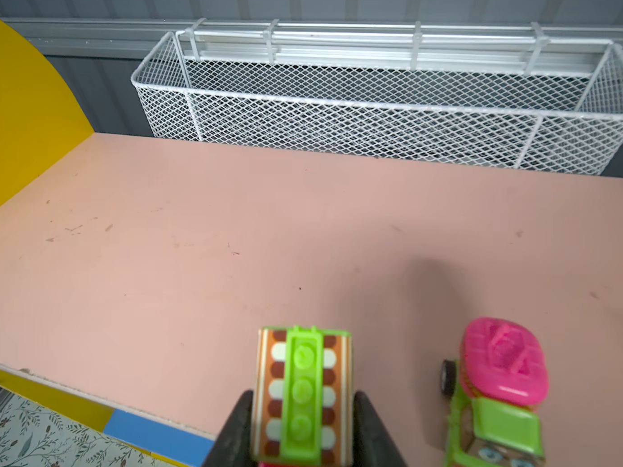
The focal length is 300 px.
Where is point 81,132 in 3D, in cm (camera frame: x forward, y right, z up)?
(29.0, -22.4, 9.2)

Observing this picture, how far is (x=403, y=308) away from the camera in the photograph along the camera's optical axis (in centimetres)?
15.8

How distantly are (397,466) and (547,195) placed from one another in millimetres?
211

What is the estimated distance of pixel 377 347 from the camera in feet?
0.47

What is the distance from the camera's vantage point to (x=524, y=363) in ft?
0.34

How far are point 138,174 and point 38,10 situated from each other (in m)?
0.32

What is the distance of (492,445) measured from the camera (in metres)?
0.10

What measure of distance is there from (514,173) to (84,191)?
0.33 meters

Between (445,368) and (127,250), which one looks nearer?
(445,368)

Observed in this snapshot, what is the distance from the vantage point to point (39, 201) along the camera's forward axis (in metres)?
0.23

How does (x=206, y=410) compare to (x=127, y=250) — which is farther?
(x=127, y=250)

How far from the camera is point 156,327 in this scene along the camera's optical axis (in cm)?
15.8

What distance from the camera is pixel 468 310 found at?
0.509ft

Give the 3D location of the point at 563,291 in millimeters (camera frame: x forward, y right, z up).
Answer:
(159, 130, -28)

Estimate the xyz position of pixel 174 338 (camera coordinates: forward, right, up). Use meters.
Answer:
(0.153, -0.070, -0.051)

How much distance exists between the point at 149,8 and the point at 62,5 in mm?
122

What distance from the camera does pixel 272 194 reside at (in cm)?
22.3

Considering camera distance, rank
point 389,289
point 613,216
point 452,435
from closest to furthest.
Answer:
point 452,435, point 389,289, point 613,216

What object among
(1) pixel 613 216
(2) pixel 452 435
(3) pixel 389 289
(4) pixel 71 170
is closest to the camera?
(2) pixel 452 435

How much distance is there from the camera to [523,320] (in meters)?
0.15

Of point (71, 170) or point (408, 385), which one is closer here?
point (408, 385)

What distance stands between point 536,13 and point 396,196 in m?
0.21

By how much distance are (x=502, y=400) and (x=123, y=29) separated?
45.3cm
